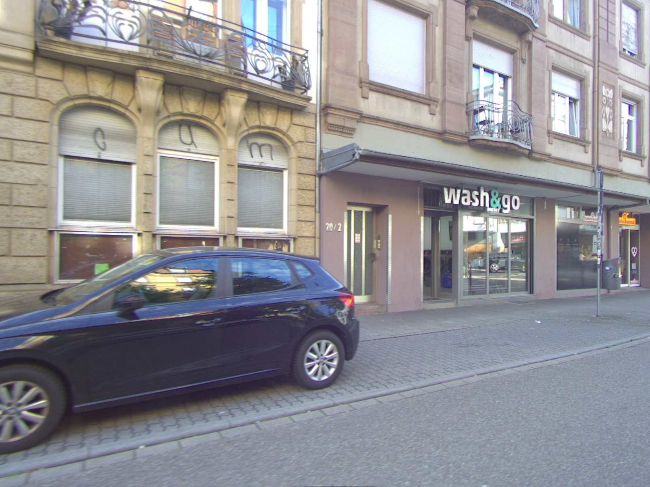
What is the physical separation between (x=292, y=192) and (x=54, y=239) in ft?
13.5

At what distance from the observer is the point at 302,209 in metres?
8.23

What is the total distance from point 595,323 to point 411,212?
4364 millimetres

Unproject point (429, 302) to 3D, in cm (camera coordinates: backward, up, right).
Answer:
(-974, -138, 258)

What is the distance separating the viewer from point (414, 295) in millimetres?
9510

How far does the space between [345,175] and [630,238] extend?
46.9ft

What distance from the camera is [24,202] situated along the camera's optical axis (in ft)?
20.0

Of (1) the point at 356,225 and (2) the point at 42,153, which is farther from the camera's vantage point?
(1) the point at 356,225

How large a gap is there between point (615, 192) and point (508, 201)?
14.8 feet

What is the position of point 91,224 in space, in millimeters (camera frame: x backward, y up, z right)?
(-6761, 307, -3844)

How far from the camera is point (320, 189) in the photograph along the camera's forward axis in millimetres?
8328

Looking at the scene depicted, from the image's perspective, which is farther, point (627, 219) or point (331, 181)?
point (627, 219)

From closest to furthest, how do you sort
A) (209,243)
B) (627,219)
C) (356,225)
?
1. (209,243)
2. (356,225)
3. (627,219)

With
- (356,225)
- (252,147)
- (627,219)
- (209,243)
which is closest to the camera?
(209,243)

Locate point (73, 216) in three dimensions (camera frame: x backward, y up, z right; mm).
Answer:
(-6675, 413, -4079)

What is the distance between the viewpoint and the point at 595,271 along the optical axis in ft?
29.2

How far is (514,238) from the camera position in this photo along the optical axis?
40.0 ft

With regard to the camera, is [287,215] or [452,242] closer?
[287,215]

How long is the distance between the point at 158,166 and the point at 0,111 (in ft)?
7.28

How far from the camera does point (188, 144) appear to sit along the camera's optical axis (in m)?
7.47

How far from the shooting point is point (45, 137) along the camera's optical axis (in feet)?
20.6

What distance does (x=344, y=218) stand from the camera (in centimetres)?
901

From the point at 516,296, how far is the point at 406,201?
4705 mm
